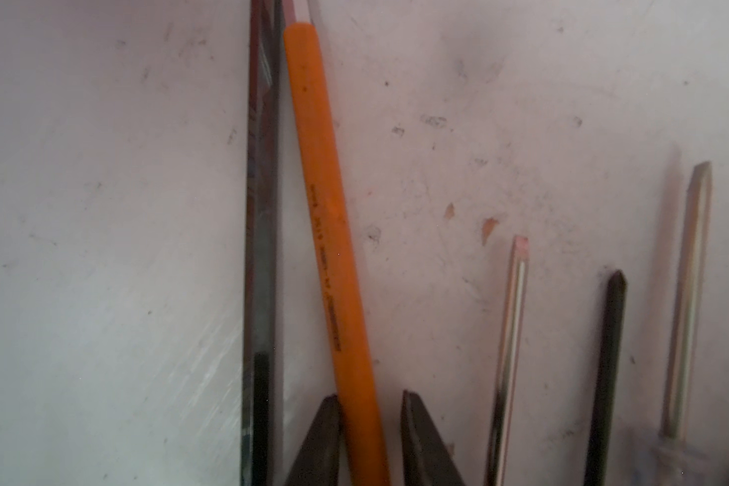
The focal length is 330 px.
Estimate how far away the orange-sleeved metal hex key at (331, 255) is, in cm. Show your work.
Actual size ≈ 1.0 cm
Edge pixels: (316, 258), (353, 252)
Size in the image = √((353 - 316)² + (258 - 252)²) = 37 px
Depth = focal length · actual size / size in the image = 330 · 1.0 / 37 = 8.9 cm
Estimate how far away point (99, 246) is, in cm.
10.6
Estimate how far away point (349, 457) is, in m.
0.089
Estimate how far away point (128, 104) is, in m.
0.109
